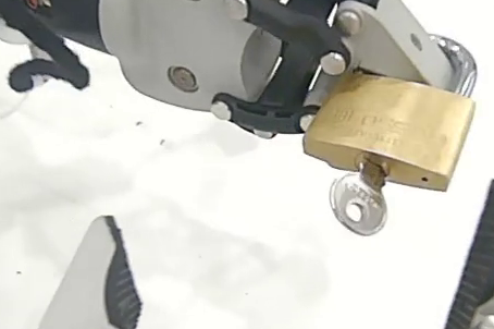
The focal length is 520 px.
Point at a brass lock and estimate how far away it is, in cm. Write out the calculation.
Location: (405, 132)
Edges: (308, 129), (450, 177)
Apparent span = √((450 - 308)² + (177 - 129)²) = 150 px
True span ≈ 4.8 cm
Depth = focal length × true span / apparent span = 520 × 4.8 / 150 = 16.6 cm
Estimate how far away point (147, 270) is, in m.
0.33
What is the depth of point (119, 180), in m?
0.35
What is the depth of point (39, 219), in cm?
33.6
